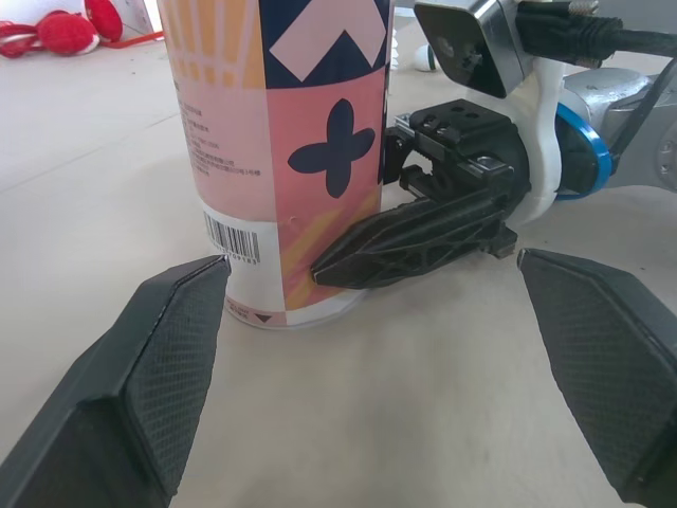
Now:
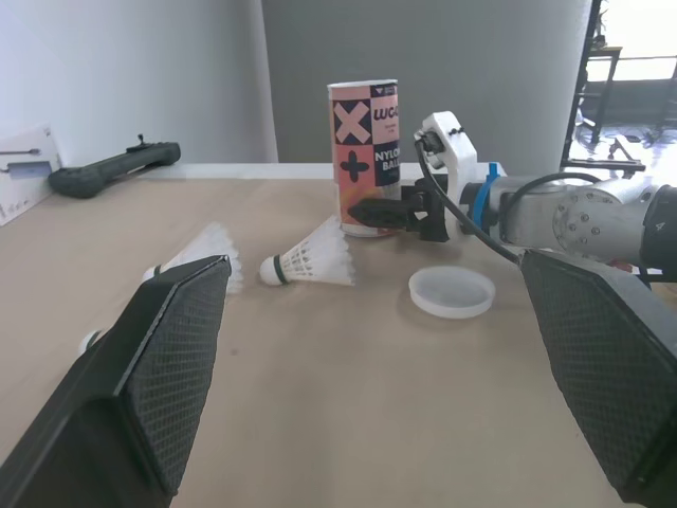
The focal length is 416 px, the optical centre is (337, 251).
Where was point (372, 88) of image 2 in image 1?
out of view
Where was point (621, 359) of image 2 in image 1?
on the gripper
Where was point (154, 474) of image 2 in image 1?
on the gripper
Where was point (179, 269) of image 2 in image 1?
on the gripper
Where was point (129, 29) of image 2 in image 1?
out of view
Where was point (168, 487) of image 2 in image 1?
on the gripper
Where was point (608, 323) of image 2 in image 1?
on the gripper
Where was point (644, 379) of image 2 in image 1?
on the gripper
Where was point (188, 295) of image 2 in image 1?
on the gripper
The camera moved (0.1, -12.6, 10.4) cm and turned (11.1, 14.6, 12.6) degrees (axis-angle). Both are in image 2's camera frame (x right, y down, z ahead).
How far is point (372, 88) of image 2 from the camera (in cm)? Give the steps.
Same point in image 1: out of view, so can't triangulate
Depth ≈ 41.4 cm
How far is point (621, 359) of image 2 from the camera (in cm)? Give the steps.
Same point in image 1: it moves with the camera, so can't triangulate
Depth ≈ 6.5 cm
